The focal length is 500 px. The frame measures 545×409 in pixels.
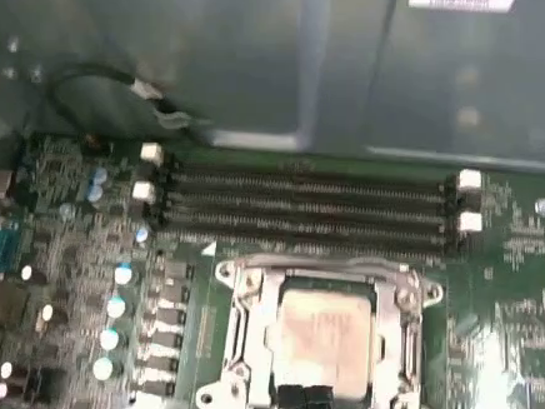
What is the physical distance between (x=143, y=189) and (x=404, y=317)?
0.421 ft

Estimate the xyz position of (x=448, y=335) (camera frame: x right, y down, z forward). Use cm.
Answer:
(7.7, 5.7, 21.4)

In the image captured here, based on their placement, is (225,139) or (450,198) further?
(225,139)

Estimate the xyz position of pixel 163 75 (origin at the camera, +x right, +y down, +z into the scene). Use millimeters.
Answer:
(-45, -53, 207)

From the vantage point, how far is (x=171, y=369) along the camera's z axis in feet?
0.690

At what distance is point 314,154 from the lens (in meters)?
0.248

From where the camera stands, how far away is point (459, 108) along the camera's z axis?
201mm

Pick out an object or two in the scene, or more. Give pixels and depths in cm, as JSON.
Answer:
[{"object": "cpu cover", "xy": [238, 325], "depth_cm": 21.7}]

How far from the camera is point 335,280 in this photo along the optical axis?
0.725ft

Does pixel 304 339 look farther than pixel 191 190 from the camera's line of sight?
No

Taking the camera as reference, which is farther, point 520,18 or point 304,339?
point 304,339

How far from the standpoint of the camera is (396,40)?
0.168 m

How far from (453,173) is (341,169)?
5.2 cm

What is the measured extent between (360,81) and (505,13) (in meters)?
0.057

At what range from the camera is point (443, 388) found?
207mm

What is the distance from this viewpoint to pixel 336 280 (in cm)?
22.1

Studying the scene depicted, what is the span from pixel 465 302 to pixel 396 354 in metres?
0.041

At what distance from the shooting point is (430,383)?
0.208m
